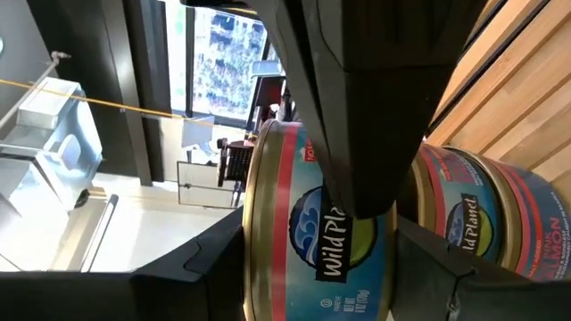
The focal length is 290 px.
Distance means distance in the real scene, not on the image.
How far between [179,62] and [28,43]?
56.77 inches

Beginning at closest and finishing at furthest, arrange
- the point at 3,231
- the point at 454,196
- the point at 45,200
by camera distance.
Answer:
the point at 454,196
the point at 3,231
the point at 45,200

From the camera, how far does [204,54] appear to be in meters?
3.193

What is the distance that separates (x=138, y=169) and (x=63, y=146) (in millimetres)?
1427

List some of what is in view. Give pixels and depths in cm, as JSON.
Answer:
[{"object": "blue-and-red labelled tin", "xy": [295, 233], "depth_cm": 8.2}, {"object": "like tin", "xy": [485, 215], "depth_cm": 10.7}]

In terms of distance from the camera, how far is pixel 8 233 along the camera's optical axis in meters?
2.502

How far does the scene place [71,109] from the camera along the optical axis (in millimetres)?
3137

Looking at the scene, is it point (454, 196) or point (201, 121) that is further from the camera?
point (201, 121)

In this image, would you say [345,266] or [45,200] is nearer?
[345,266]

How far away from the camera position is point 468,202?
0.107 meters

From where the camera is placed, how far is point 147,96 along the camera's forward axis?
3.541 meters

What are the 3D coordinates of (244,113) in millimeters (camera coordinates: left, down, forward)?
(570, -643, 3741)

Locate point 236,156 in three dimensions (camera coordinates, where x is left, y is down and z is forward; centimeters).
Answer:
(40.4, -5.5, 228.3)

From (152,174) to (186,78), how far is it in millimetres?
1820

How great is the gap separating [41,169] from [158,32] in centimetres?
179.2

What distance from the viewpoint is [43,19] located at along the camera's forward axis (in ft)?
9.484

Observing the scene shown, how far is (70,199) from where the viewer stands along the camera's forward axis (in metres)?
3.287

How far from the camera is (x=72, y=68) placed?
3.265 meters
